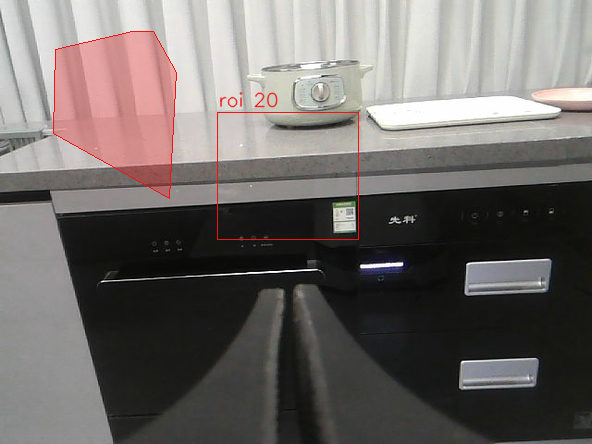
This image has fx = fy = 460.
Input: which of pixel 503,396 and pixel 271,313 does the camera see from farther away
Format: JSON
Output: {"result": "pixel 503,396"}
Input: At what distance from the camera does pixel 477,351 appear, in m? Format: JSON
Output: {"result_m": 0.984}
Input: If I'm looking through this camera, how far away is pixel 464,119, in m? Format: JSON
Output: {"result_m": 0.961}
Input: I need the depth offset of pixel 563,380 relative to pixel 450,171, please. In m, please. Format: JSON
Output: {"result_m": 0.156}
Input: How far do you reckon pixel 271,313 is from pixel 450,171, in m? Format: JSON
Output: {"result_m": 0.811}
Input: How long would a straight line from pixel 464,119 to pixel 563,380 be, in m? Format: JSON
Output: {"result_m": 0.608}
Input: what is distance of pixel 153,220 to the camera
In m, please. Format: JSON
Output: {"result_m": 0.900}
